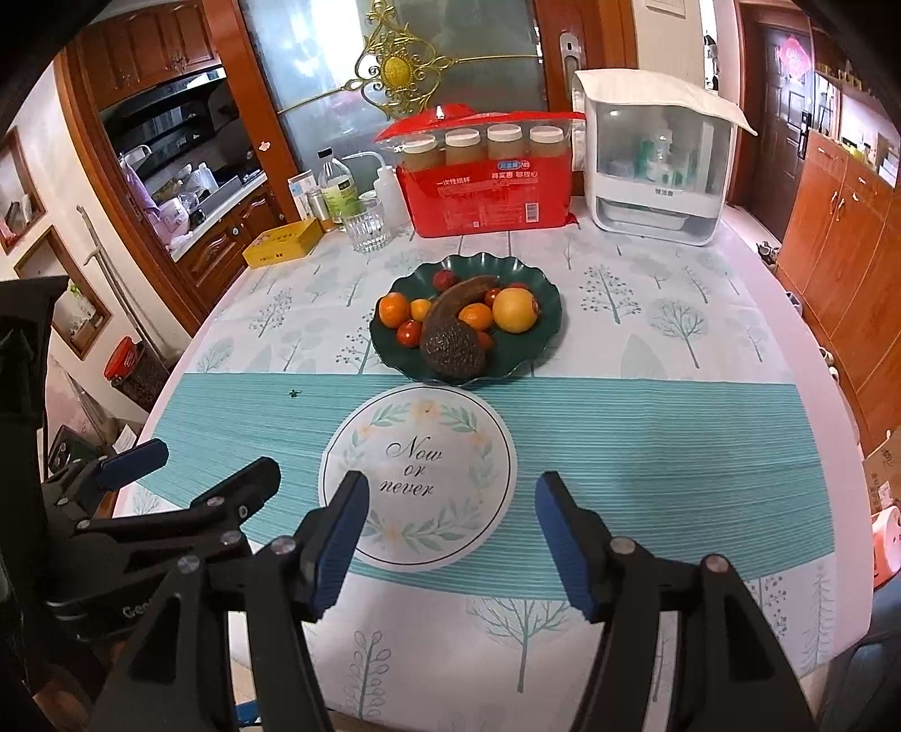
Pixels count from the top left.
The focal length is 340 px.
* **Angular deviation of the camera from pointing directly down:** 41°
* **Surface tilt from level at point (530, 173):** 85°
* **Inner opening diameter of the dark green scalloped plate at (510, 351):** 225 millimeters
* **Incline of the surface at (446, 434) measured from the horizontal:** 1°
